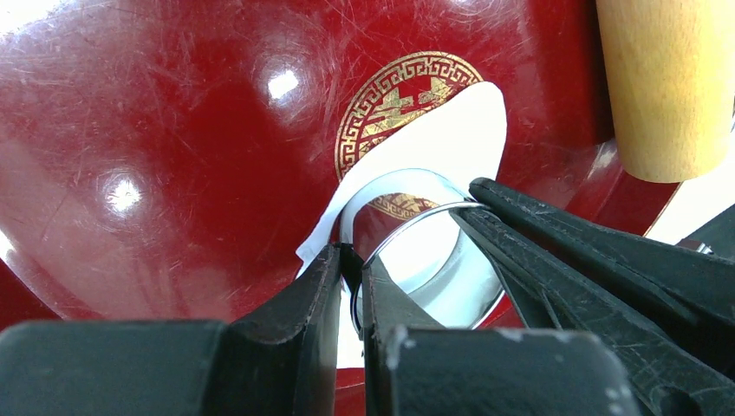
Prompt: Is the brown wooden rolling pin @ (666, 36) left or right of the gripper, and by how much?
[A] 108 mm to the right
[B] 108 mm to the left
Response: A

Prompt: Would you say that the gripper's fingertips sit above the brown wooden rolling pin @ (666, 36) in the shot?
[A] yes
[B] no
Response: B

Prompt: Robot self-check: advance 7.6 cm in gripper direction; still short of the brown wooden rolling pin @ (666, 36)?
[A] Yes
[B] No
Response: B

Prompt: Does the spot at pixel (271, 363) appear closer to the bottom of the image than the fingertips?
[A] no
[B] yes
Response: B

